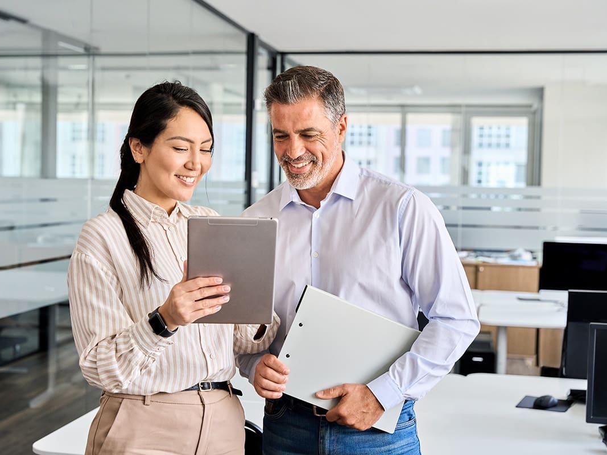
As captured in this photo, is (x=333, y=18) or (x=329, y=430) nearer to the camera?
(x=329, y=430)

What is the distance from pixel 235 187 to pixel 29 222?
3.24 metres

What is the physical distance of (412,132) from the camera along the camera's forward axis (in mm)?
7449

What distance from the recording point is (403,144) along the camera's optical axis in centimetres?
749

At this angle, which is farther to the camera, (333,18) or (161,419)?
(333,18)

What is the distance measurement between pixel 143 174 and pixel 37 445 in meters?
1.02

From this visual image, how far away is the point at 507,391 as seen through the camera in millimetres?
3066

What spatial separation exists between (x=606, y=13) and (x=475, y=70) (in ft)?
5.86

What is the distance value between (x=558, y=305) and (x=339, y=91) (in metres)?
4.13

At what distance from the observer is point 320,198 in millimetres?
1868

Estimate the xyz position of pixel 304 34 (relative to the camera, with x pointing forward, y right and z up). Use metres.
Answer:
(6.81, 0.01, 1.82)

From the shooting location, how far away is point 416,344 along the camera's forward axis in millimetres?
1702

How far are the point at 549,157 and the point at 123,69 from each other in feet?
15.0

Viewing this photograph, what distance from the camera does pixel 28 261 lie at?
344 centimetres

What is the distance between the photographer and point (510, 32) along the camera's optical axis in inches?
252

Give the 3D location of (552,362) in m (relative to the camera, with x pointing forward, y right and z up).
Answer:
(6.22, 2.14, -1.17)

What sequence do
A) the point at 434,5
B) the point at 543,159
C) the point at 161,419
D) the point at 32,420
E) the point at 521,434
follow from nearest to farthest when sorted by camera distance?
the point at 161,419 → the point at 521,434 → the point at 32,420 → the point at 434,5 → the point at 543,159

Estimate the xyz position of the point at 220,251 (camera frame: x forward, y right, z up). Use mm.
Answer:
(1418, -163, -48)

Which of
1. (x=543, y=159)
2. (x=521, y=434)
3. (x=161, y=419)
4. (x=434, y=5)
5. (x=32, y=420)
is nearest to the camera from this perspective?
(x=161, y=419)

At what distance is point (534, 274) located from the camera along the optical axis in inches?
272

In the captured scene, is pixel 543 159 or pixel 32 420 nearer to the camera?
pixel 32 420

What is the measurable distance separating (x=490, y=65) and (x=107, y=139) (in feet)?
15.1

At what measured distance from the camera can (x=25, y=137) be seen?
3344 millimetres
